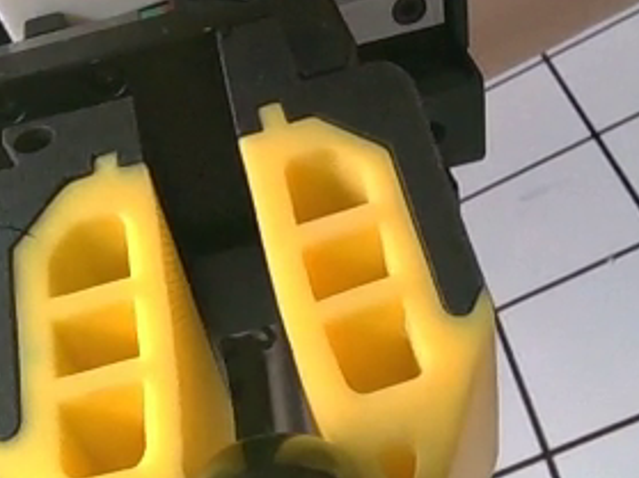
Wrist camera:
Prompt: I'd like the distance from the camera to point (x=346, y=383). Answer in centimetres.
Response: Around 11.1 centimetres

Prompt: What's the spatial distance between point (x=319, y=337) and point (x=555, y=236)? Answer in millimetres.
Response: Around 455 millimetres

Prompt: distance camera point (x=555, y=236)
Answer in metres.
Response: Around 0.541 metres

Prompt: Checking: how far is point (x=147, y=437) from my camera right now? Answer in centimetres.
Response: Around 10.6 centimetres

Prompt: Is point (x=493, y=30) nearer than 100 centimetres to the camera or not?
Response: Yes

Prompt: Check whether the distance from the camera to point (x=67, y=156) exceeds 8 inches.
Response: No

